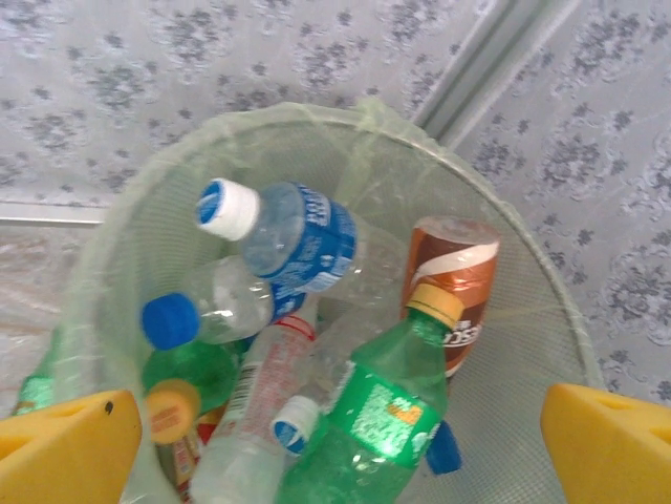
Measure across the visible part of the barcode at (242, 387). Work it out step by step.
Physical size: about 3.5 cm
Edges: (234, 411), (252, 364)
Size in the image = sqrt((252 - 234)^2 + (411 - 364)^2) = 50 px
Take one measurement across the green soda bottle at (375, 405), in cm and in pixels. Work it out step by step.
Physical size: about 5.5 cm
Edges: (339, 385), (432, 436)
Size in the image = sqrt((432 - 339)^2 + (436 - 385)^2) = 106 px
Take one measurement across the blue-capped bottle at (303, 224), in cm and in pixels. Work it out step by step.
Physical size: about 5.9 cm
Edges: (286, 284), (314, 190)
Size in the image = sqrt((314 - 286)^2 + (284 - 190)^2) = 98 px
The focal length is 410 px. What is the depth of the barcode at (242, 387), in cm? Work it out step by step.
Distance from the camera = focal length * physical size / size in the image = 410 * 3.5 / 50 = 28.7 cm
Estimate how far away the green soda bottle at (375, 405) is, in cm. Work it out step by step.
Distance from the camera = focal length * physical size / size in the image = 410 * 5.5 / 106 = 21.3 cm
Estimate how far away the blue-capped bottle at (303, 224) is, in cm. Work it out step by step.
Distance from the camera = focal length * physical size / size in the image = 410 * 5.9 / 98 = 24.7 cm
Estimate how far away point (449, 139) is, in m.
0.444
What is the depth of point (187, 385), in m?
0.233
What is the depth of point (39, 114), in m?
0.365
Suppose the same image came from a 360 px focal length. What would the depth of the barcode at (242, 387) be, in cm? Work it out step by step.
Distance from the camera = focal length * physical size / size in the image = 360 * 3.5 / 50 = 25.2 cm
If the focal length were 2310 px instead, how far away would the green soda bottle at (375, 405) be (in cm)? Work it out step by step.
Distance from the camera = focal length * physical size / size in the image = 2310 * 5.5 / 106 = 119.9 cm
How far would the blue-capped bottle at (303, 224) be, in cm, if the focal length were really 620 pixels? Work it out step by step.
Distance from the camera = focal length * physical size / size in the image = 620 * 5.9 / 98 = 37.3 cm
